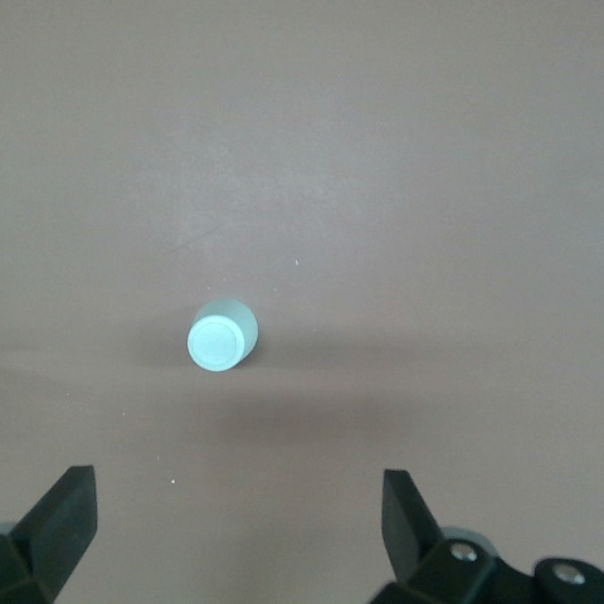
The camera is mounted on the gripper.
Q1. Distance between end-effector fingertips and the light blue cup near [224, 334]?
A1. 318mm

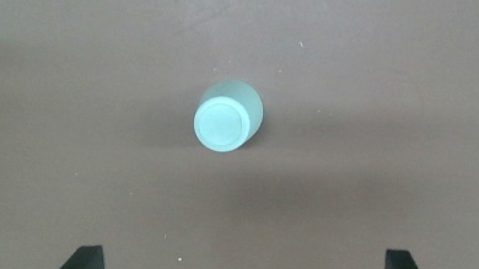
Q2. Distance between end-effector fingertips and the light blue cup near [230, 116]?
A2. 314mm

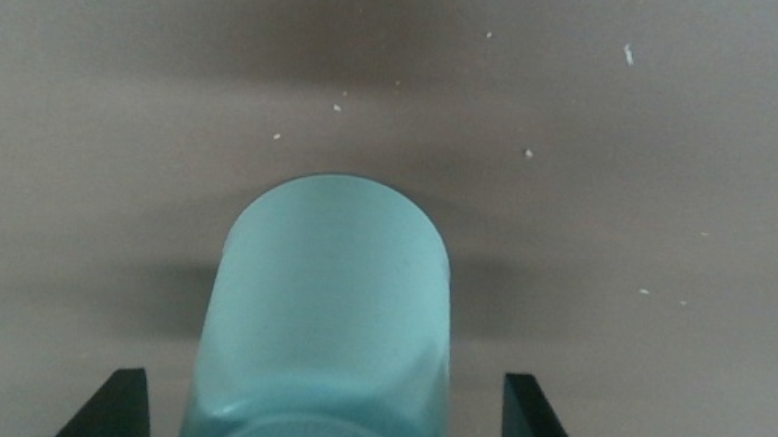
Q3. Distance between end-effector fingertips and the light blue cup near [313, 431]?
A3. 50mm

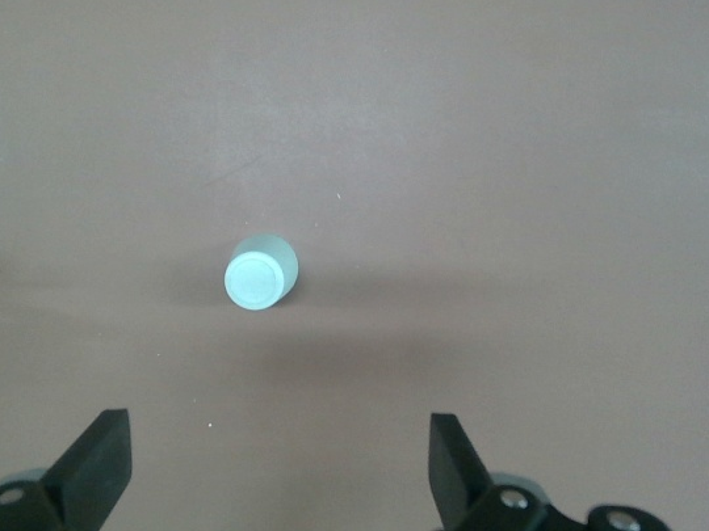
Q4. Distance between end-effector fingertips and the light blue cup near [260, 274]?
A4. 318mm

